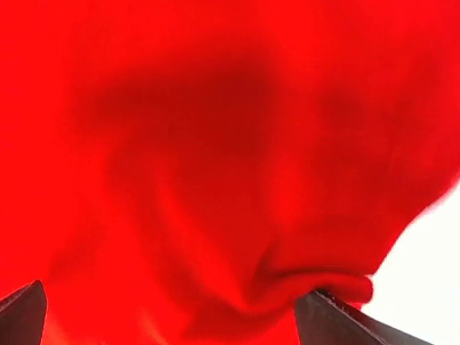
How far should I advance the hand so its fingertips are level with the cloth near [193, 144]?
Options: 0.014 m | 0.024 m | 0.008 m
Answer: 0.024 m
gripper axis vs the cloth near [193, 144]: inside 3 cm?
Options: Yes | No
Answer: No
